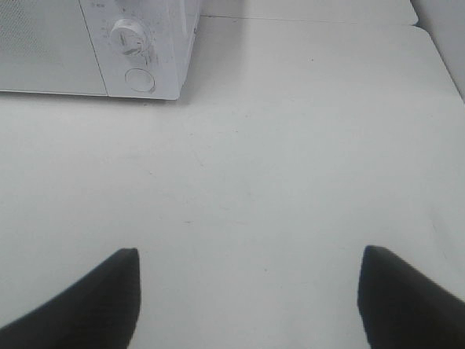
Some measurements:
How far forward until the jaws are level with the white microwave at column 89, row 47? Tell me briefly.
386 millimeters more.
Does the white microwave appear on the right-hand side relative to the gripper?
no
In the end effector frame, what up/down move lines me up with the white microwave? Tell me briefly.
Roughly 46 millimeters up.
